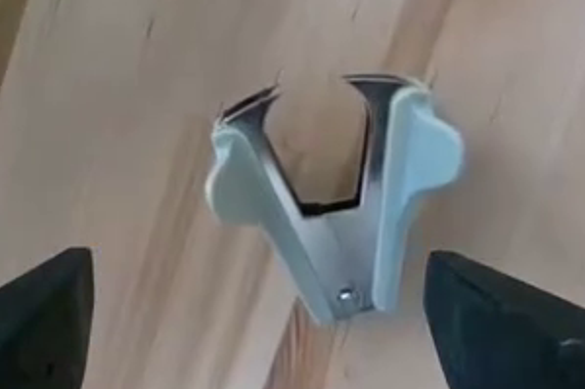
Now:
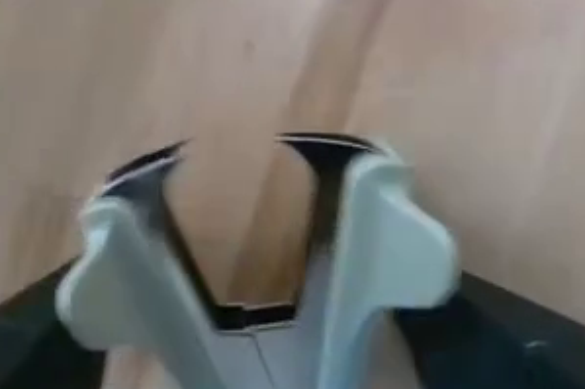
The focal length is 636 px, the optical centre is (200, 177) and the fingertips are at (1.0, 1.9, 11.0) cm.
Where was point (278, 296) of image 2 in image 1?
[345, 192]
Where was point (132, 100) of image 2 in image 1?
[263, 55]
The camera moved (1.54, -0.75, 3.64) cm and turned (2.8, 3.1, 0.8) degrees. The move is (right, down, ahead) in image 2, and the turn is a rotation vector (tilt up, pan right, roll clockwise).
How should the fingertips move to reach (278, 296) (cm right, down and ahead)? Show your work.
In image 1: (345, 192)
Lens distortion: small
Without the rotation = (345, 192) rotated by (-2.8, -3.1, -0.8) degrees = (310, 221)
Parallax in y = 221 - 296 = -75 px
Pixels from centre = 221 - 177 = 44 px
Depth = (focal length · move down - pixels from centre · move ahead) / parallax = (636 · (-0.75) - 44 · 3.64) / (-75) = (-477 - 160.16) / (-75) = -637.16 / (-75) = 8.5 cm
Right of the camera = (x - centre x) · depth / focal length = (278 - 200) · 8.5 / 636 = 1.0 cm
Down from the camera = (y - centre y) · depth / focal length = (296 - 177) · 8.5 / 636 = 1.6 cm
Offset = (right, down, depth) - fingertips = (1.0, 1.6, 8.5) - (1.0, 1.9, 11.0) = (0.0, -0.3, -2.5) cm
Would closing now pinch that exact spot? maybe
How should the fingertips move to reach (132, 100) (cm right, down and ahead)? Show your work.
In image 1: (263, 55)
Lens distortion: small
Without the rotation = (263, 55) rotated by (-2.8, -3.1, -0.8) degrees = (227, 87)
Parallax in x = 227 - 132 = 95 px
Pixels from centre = 227 - 200 = 27 px
Depth = (focal length · move right - pixels from centre · move ahead) / parallax = (636 · 1.54 - 27 · 3.64) / 95 = (979.44 - 98.28) / 95 = 881.16 / 95 = 9.3 cm
Right of the camera = (x - centre x) · depth / focal length = (132 - 200) · 9.3 / 636 = -1.0 cm
Down from the camera = (y - centre y) · depth / focal length = (100 - 177) · 9.3 / 636 = -1.1 cm
Offset = (right, down, depth) - fingertips = (-1.0, -1.1, 9.3) - (1.0, 1.9, 11.0) = (-2.0, -3.0, -1.7) cm
Would closing now pinch that exact spot? no
